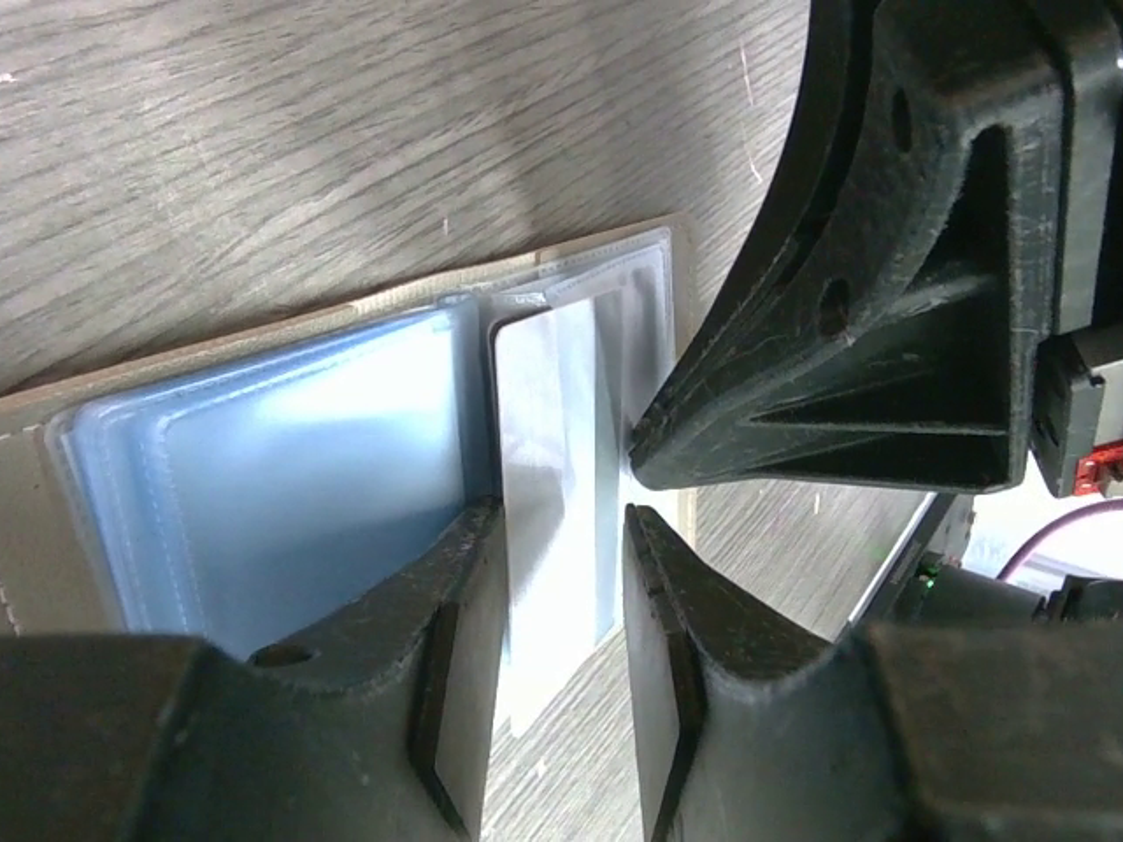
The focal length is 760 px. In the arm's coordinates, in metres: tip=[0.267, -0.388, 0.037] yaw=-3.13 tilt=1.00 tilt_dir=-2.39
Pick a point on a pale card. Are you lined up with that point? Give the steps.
Pale card: at (555, 439)
Going straight down, the gripper lands at: (515, 501)
Error right in the image ≈ 0.012 m
Error up in the image ≈ 0.011 m
Image right, in the arm's axes = (cos(yaw), sin(yaw)) = (cos(-3.13), sin(-3.13)) = (-1.000, -0.012)
Image up, in the arm's axes = (-sin(yaw), cos(yaw)) = (0.012, -1.000)
Move = error right × image right + error up × image up = 0.012 × (-1.000, -0.012) + 0.011 × (0.012, -1.000) = (-0.012, -0.011) m
Target = tip + move = (0.267, -0.388) + (-0.012, -0.011) = (0.255, -0.399) m
Distance to move = √((-0.012)² + (-0.011)²) = 0.016 m
Lined up (within 0.02 m)? 0.016 < 0.02, so yes
